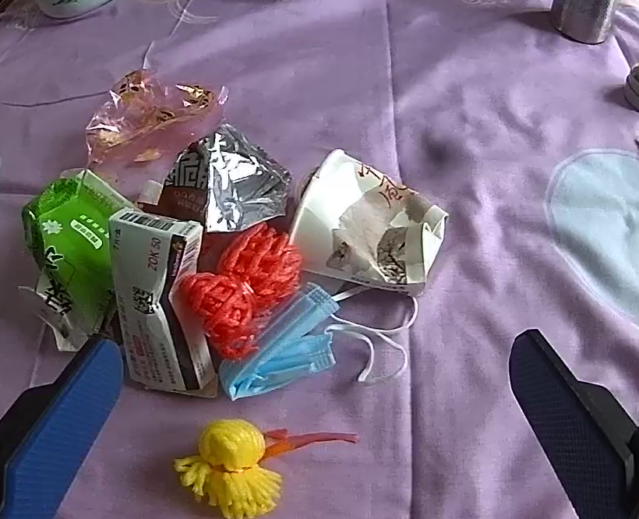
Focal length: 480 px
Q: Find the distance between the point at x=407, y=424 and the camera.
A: Depth: 25.2 cm.
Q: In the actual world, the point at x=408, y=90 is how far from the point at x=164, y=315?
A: Roughly 27.6 cm.
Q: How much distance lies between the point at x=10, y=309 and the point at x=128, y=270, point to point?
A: 15.6 cm or so.
